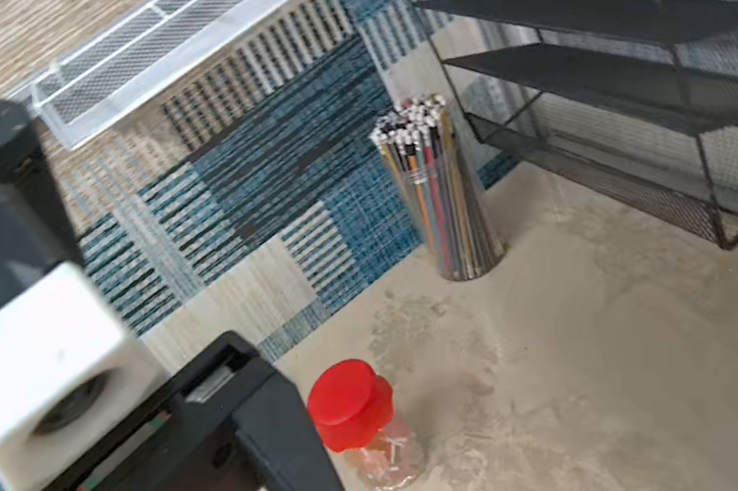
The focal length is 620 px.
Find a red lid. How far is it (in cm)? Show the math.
Position in the image: (349, 398)
Edge pixels: (320, 377), (376, 433)
Apparent size = √((376 - 320)² + (433 - 377)²) = 79 px
True size ≈ 6.6 cm
Depth = focal length · true size / apparent size = 620 · 6.6 / 79 = 51.8 cm
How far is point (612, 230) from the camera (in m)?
0.652
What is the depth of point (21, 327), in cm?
11.4
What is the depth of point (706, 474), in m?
0.438
